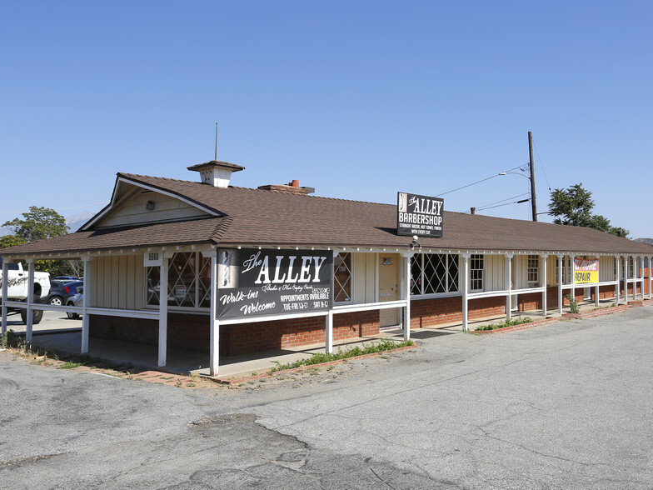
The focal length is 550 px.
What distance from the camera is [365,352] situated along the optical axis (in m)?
12.3

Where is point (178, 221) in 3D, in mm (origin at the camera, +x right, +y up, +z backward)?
(-3470, 557, -13047)

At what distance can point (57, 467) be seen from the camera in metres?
5.47

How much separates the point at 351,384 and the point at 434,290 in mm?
8547

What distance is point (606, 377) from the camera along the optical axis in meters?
9.55

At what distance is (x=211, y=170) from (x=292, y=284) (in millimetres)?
5948

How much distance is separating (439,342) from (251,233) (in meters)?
6.24

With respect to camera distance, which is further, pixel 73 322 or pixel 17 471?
pixel 73 322

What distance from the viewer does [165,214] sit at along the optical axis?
45.2 feet

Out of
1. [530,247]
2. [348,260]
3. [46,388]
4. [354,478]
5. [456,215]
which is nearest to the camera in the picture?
[354,478]

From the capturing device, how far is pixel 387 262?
51.1 ft

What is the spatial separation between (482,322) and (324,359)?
28.8 feet

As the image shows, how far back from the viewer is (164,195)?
13.9 metres

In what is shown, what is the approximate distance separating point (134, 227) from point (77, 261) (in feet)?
175

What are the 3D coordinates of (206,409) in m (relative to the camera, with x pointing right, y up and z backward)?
(-1.66, -2.29, -7.72)

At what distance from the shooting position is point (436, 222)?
15.5 meters

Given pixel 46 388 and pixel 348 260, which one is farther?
pixel 348 260

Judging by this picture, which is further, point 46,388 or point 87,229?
point 87,229

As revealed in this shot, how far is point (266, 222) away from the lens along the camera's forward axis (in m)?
11.8

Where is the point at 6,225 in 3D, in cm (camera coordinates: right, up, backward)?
(-3555, 217, -6219)

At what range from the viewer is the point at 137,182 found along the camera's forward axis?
13845 mm

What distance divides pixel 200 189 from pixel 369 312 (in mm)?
5521

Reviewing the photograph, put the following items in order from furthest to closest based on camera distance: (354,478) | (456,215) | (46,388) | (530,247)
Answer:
1. (456,215)
2. (530,247)
3. (46,388)
4. (354,478)
